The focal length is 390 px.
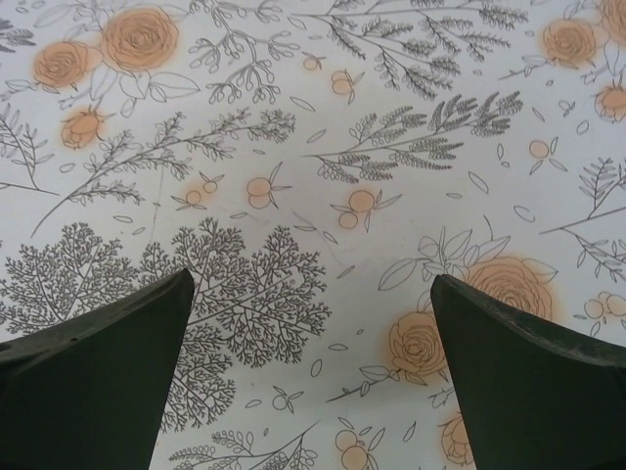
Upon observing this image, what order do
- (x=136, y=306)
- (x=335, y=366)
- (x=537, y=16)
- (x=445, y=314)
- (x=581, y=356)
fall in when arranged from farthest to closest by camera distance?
(x=537, y=16)
(x=335, y=366)
(x=445, y=314)
(x=136, y=306)
(x=581, y=356)

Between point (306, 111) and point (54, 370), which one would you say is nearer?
point (54, 370)

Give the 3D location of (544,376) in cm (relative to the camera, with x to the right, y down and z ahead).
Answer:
(4.6, 2.9, 7.7)

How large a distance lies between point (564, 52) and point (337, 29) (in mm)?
117

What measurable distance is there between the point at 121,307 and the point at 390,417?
0.112m

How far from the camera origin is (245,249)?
0.171 metres

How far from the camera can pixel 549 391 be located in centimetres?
7.5

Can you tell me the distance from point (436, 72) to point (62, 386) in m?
0.196

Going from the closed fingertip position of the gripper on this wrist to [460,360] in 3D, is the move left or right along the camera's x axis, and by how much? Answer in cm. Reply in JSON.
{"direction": "right", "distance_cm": 4.8}

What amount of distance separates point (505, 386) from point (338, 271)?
0.285 ft

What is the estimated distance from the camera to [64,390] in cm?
7.5

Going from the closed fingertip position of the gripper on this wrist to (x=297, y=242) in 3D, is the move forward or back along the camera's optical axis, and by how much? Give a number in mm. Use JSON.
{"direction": "forward", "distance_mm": 23}

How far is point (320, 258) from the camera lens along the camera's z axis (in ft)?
0.559

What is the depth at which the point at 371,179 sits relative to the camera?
17.9 centimetres

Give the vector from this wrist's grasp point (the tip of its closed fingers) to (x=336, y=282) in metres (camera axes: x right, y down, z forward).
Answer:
(0.011, 0.002, 0.019)

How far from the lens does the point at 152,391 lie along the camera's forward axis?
0.115 m

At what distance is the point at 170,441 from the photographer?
15.3 centimetres

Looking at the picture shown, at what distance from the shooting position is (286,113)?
18.7 cm

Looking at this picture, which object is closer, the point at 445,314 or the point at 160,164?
the point at 445,314

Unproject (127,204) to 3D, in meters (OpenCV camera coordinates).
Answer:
(-0.086, -0.013, 0.176)

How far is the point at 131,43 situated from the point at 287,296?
0.153 m

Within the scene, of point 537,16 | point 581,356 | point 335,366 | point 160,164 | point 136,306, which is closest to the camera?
point 581,356

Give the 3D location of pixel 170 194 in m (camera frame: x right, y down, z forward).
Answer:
(-0.067, -0.018, 0.177)

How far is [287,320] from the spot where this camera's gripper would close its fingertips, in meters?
0.026

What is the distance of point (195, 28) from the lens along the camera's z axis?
0.199m

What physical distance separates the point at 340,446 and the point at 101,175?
160mm
